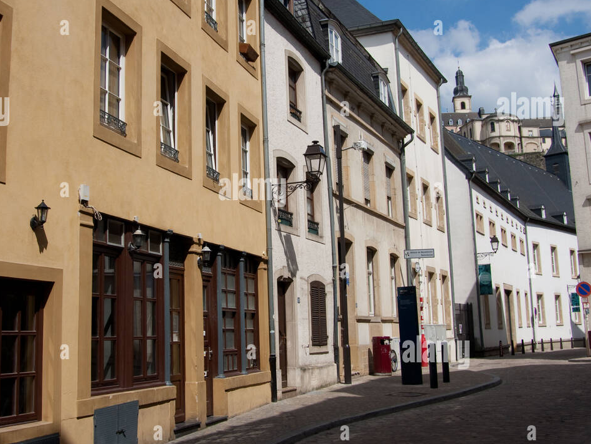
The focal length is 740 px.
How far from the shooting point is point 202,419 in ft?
38.8

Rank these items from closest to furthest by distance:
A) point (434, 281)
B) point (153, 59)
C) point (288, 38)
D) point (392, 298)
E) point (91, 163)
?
point (91, 163) < point (153, 59) < point (288, 38) < point (392, 298) < point (434, 281)

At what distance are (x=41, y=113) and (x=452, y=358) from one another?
2514 centimetres

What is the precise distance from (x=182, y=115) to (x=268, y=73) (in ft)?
15.6

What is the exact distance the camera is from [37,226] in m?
8.04

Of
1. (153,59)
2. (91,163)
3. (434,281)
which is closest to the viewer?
(91,163)

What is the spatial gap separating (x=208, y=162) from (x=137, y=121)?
2938 millimetres

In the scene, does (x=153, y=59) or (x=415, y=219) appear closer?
(x=153, y=59)

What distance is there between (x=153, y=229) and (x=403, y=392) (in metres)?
7.87

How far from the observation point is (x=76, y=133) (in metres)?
9.02

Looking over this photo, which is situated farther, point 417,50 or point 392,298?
point 417,50

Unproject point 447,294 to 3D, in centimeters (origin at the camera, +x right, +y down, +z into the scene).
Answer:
(635, 301, 3134)

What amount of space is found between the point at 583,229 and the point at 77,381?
90.6ft

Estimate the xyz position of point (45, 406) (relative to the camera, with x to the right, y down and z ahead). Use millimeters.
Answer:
(-2822, 2084, 8184)

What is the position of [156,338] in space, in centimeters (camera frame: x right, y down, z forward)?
(-206, 172, 1085)

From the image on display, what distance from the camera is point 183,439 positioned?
1077 centimetres

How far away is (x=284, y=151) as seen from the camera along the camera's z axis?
16.8m

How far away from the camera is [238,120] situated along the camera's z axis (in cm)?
1455

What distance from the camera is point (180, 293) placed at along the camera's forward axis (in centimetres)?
1195

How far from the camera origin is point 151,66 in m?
11.1

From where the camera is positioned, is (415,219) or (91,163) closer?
(91,163)

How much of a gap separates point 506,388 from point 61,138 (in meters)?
12.8

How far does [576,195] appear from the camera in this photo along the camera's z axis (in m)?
32.2
